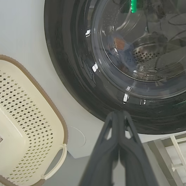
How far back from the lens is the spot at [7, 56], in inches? 17.6 inches or so.
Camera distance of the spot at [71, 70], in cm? I'd say 41.6 centimeters.
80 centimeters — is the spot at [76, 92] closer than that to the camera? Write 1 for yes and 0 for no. 1
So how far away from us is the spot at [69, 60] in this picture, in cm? About 40.6 centimeters.
